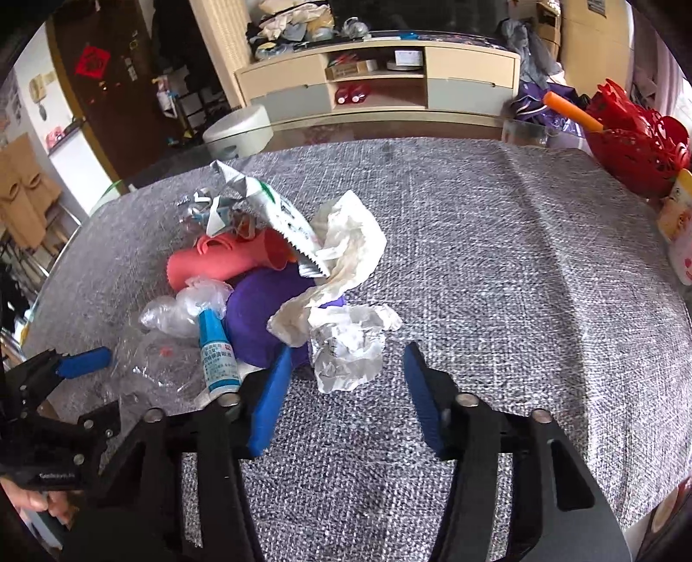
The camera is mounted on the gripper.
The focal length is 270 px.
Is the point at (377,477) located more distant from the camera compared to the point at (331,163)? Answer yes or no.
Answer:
No
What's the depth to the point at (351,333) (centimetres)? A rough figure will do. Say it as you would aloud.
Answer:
Eleven centimetres
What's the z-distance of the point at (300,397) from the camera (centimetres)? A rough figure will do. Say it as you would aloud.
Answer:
Thirteen centimetres
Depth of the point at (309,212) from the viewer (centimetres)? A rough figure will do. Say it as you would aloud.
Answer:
Twenty-two centimetres
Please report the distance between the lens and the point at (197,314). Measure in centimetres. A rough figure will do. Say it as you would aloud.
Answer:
Fourteen centimetres
